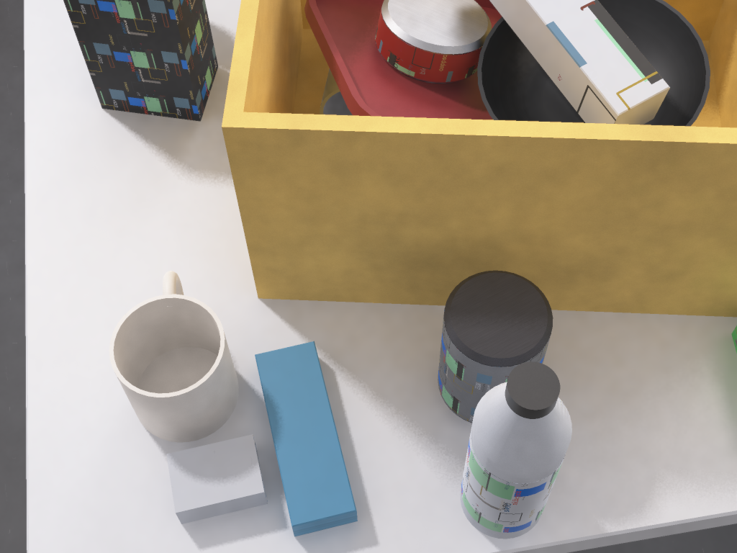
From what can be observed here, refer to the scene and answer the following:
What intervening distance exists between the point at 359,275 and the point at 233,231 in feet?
0.44

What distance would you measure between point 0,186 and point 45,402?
4.354ft

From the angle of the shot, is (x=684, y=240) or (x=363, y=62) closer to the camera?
(x=684, y=240)

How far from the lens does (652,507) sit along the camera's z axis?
0.77 meters

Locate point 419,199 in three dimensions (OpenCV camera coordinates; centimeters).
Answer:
(3.4, -5.2, 72.8)

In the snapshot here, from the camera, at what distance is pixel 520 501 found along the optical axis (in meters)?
0.69

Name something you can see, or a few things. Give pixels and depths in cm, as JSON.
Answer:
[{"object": "bottle", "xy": [514, 452], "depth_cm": 63.4}, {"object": "block", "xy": [216, 479], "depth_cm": 75.7}]

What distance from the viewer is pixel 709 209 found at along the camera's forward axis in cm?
72.0

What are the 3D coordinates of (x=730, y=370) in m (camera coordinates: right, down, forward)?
(0.278, 0.072, 0.822)

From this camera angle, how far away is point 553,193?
713 millimetres

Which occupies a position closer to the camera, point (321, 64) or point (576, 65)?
point (576, 65)

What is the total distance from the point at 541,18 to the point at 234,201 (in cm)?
30.8

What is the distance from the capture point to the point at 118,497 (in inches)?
30.64

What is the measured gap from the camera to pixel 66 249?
887 millimetres

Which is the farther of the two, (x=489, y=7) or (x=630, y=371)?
(x=489, y=7)

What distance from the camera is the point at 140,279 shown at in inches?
34.29

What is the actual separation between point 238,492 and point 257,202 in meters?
0.20

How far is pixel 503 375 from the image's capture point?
72.2 centimetres
